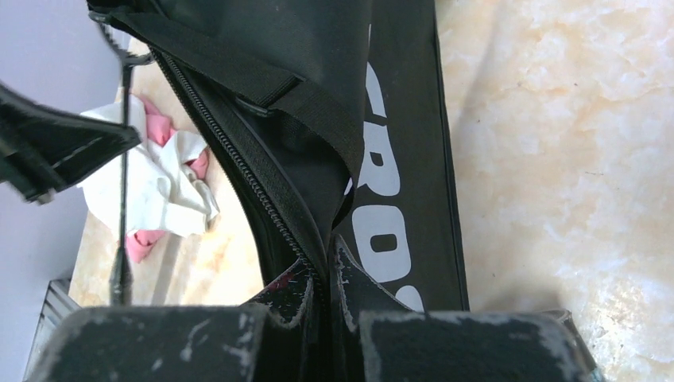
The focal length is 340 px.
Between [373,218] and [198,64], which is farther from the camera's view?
[373,218]

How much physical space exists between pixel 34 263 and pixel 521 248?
0.827 metres

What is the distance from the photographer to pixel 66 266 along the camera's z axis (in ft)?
2.292

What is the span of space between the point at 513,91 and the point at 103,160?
394 mm

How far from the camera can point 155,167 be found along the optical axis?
48.4 centimetres

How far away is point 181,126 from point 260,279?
0.277m

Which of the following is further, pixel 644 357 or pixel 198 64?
pixel 644 357

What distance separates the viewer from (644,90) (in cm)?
27.2

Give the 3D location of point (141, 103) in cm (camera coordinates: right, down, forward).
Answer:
(-31.9, -14.5, 55.5)

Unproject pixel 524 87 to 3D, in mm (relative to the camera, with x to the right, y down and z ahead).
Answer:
(172, -97, 313)

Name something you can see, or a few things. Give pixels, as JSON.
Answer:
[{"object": "black fabric bag", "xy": [401, 119]}]

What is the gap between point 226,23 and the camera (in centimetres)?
11.8

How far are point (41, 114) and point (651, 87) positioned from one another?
49.2 cm

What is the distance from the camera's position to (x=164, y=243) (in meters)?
0.532

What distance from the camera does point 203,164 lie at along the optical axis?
0.489 meters

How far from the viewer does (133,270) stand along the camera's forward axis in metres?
0.565

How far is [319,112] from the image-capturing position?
0.376 feet

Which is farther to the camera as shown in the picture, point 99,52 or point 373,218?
point 99,52
